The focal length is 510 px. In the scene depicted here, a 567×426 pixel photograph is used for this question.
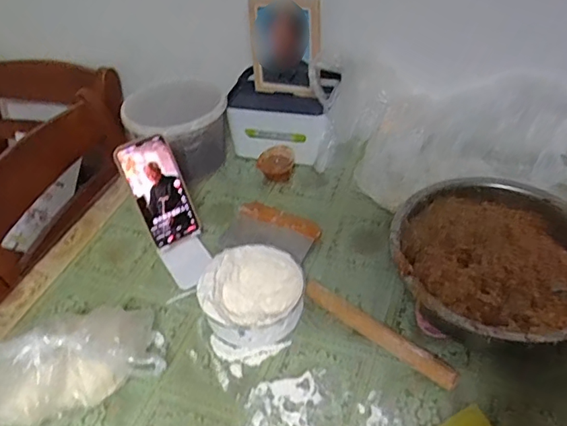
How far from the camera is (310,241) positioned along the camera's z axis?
2.570 ft

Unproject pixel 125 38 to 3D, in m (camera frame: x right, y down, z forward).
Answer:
(-0.325, -0.360, 1.043)

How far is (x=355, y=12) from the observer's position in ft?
2.508

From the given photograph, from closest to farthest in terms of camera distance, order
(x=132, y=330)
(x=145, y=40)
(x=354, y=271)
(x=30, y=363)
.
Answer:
(x=30, y=363), (x=132, y=330), (x=354, y=271), (x=145, y=40)

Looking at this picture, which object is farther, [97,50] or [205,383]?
[97,50]

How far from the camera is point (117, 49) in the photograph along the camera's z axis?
3.533ft

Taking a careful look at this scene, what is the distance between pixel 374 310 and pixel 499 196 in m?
0.237

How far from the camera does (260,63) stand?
86.3 centimetres

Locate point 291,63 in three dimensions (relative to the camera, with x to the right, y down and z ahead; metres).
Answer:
(0.013, -0.255, 0.861)

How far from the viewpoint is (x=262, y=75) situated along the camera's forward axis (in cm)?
89.8

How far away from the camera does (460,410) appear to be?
0.590 metres

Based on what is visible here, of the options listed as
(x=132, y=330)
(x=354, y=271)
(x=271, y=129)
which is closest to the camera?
(x=132, y=330)

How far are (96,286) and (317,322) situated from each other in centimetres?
34.2

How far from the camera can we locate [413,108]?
2.999ft

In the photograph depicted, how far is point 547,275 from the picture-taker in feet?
2.076

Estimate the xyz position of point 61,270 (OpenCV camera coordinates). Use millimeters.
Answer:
(-359, 93, 819)

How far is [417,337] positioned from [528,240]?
19.7 cm

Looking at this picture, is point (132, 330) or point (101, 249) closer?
point (132, 330)

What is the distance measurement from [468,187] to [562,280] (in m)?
0.172

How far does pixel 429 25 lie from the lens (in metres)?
0.719

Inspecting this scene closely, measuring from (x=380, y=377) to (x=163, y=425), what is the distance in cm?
26.8

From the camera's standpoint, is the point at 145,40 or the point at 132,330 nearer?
the point at 132,330

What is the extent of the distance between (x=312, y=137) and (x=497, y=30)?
328 millimetres
